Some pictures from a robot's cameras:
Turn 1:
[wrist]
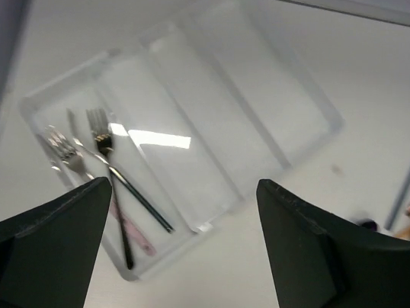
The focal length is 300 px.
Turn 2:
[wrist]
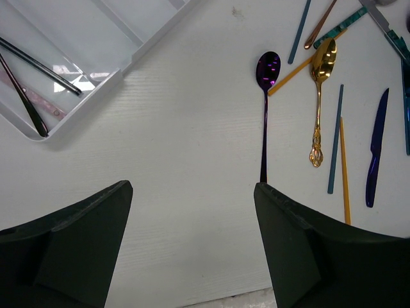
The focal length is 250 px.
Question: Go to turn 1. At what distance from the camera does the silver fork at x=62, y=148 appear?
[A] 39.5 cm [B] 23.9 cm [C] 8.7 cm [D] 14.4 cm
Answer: [A]

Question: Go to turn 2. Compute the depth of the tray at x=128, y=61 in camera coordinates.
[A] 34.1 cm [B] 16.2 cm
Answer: [A]

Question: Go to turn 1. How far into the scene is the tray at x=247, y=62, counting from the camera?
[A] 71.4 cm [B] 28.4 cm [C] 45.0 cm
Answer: [C]

